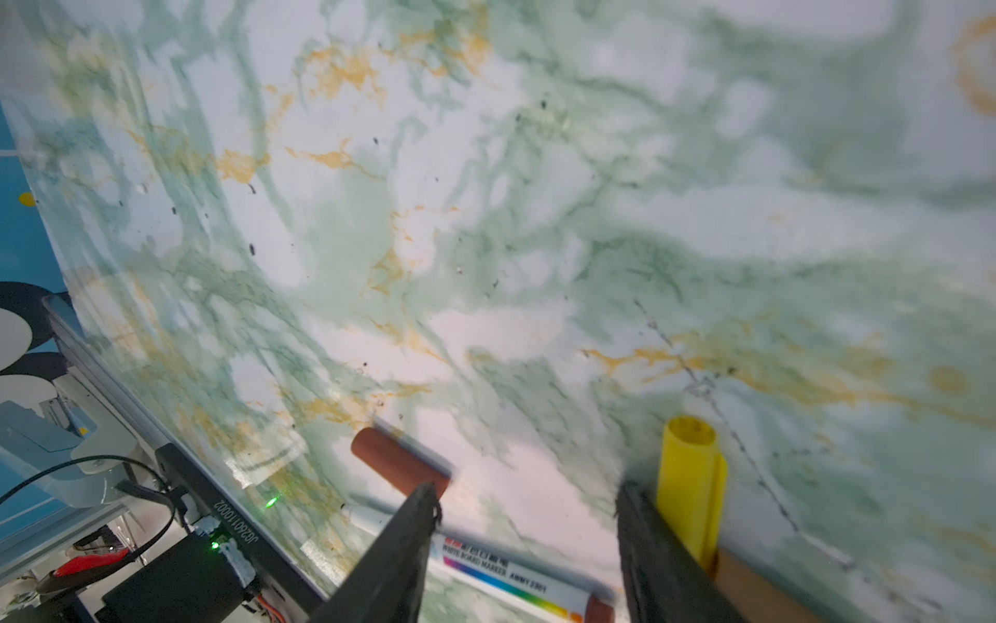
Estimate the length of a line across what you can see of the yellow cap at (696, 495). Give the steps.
Physical size ≈ 1.5 cm
Edge pixels: (657, 491), (723, 498)
Apparent size = sqrt((723 - 657)^2 + (498 - 491)^2) = 66 px
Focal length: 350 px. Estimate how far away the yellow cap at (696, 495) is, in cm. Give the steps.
Depth = focal length * physical size / apparent size = 350 * 1.5 / 66 = 8.0 cm
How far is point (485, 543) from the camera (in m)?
0.13
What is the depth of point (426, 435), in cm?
12.9
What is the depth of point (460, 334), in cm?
10.6
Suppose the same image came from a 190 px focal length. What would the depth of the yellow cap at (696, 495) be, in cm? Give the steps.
Depth = focal length * physical size / apparent size = 190 * 1.5 / 66 = 4.3 cm
